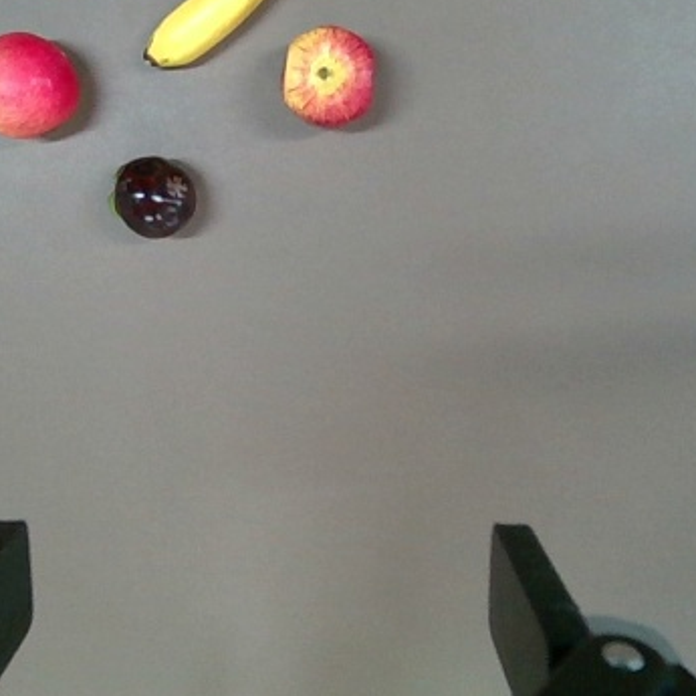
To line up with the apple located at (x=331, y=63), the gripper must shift right.
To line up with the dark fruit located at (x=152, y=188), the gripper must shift left.
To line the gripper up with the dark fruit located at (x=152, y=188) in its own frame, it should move 10.3 cm left and 8.5 cm up.
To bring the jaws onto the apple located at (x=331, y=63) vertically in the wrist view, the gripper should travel 17.0 cm up.
